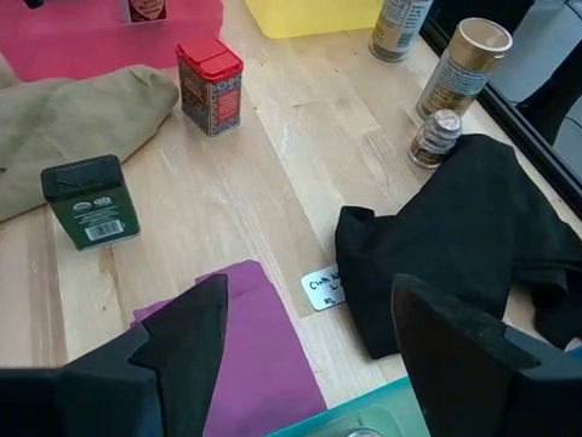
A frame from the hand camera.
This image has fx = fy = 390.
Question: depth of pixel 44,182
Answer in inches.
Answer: 11.2

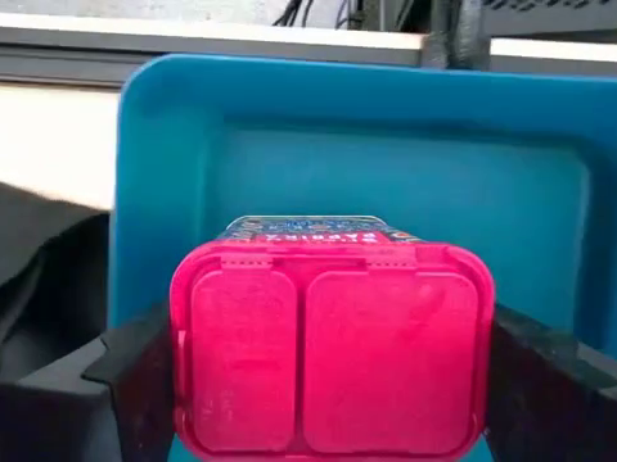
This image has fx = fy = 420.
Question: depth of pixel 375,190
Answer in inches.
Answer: 7.0

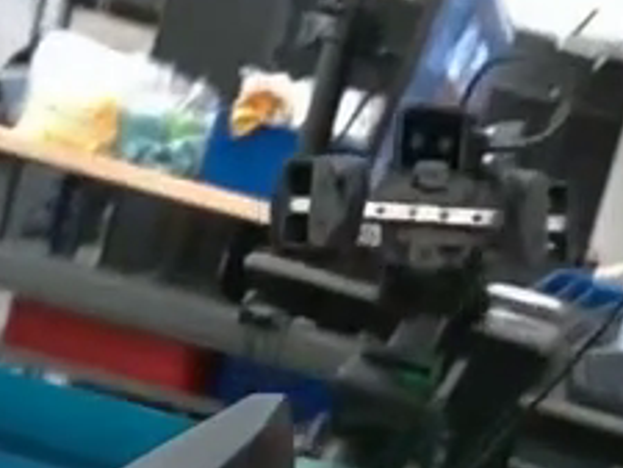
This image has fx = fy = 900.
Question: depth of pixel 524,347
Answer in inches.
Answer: 48.1

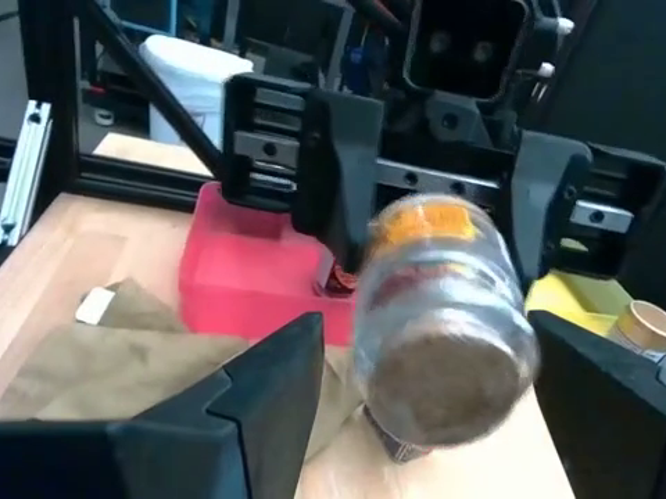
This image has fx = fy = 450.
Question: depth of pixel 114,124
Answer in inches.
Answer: 103.9

